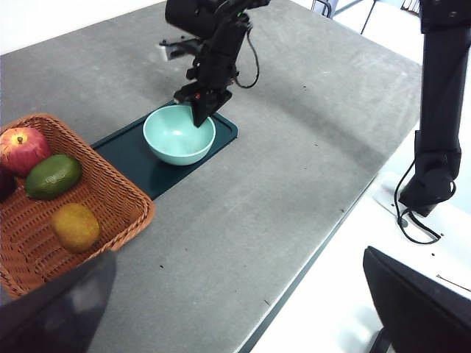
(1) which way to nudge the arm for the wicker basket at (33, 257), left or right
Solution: Left, that's it.
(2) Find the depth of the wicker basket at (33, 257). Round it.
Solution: That's 0.46 m.
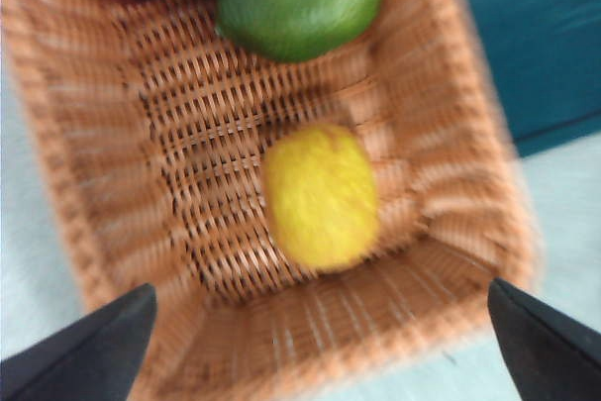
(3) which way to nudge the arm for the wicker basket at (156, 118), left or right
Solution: Left, that's it.
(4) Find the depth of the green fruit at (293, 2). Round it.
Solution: That's 0.20 m.
